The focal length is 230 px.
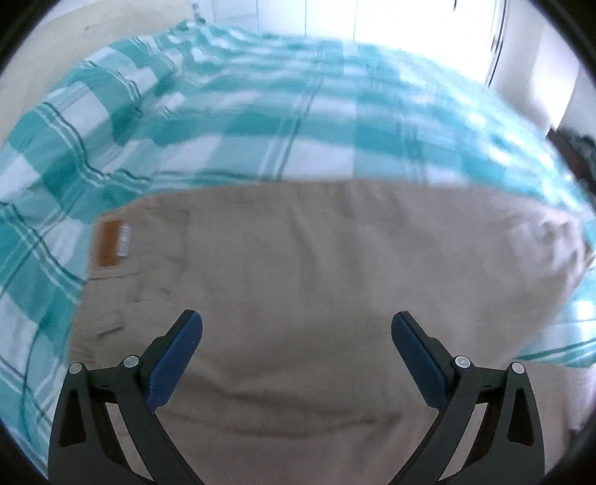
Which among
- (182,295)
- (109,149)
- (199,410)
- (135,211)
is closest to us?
(199,410)

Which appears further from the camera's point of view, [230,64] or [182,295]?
[230,64]

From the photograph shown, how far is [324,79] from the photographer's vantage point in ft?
1.393

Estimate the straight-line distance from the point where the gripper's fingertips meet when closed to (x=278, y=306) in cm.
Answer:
2.2

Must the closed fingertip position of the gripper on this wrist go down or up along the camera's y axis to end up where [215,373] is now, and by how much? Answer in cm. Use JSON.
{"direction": "down", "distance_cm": 4.3}

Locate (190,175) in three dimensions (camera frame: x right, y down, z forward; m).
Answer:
(-0.123, -0.082, 0.239)

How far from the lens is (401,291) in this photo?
6.17 inches

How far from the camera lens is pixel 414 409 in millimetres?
110

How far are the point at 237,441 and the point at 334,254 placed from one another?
0.490ft

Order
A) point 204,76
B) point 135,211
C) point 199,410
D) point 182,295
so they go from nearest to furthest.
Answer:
point 199,410 < point 182,295 < point 135,211 < point 204,76

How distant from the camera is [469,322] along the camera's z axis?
0.134m

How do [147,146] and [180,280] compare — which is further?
[147,146]

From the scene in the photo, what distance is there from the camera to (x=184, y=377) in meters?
0.114

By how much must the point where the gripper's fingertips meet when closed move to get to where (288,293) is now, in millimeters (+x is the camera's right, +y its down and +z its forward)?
(-5, -3, 24)

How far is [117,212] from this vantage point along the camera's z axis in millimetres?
176

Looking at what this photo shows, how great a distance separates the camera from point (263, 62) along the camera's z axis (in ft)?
1.699

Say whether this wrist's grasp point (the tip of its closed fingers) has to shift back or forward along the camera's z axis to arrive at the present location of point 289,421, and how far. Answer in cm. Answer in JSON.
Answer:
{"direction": "back", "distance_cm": 2.1}

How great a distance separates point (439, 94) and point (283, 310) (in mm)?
681

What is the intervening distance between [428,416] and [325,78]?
60.7cm

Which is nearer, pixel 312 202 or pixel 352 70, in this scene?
pixel 312 202

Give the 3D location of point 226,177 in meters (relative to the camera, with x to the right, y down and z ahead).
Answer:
(-0.076, -0.074, 0.233)

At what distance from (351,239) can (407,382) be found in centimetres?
11.8

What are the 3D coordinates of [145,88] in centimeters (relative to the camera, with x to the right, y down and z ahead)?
(-32.9, -34.4, 32.9)

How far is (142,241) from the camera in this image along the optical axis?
173 millimetres

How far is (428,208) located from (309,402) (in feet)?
0.677

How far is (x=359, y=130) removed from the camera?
0.946ft

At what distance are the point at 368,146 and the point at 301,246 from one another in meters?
0.180
